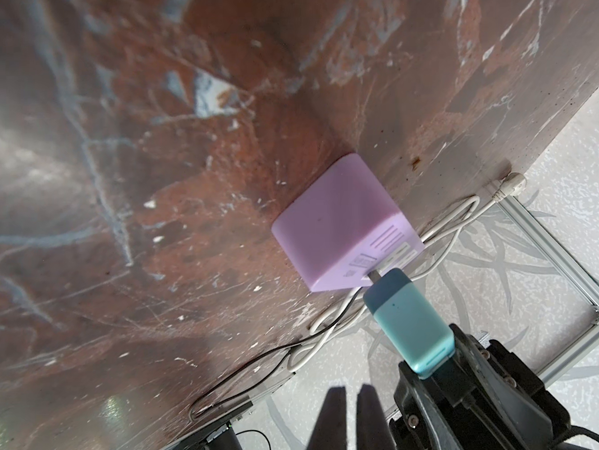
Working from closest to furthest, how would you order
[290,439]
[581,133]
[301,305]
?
[301,305] → [581,133] → [290,439]

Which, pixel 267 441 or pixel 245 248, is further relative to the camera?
pixel 267 441

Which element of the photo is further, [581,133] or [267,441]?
[267,441]

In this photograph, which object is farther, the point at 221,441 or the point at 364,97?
the point at 221,441

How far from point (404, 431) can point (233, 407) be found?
0.446 metres

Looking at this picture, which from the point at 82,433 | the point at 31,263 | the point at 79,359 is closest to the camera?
the point at 31,263

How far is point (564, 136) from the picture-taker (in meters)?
0.466

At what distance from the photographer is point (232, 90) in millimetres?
74

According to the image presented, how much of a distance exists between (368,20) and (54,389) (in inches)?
6.61

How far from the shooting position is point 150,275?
0.112m

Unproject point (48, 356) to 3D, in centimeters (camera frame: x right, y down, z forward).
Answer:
(-8.1, 4.1, 11.6)

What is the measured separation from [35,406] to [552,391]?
0.912m

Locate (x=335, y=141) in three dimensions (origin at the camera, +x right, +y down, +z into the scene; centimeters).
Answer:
(1.4, -2.9, 11.1)

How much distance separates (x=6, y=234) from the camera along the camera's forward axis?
7.3cm

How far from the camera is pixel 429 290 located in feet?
2.542

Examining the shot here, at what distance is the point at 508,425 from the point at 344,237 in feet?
0.444

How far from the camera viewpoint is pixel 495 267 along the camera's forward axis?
2.387ft

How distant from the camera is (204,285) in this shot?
14.0cm

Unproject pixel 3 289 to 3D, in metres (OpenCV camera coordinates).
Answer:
(-0.068, 0.014, 0.085)

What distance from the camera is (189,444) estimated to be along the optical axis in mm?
492

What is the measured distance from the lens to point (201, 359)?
220 millimetres

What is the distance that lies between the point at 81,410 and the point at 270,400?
0.785 metres
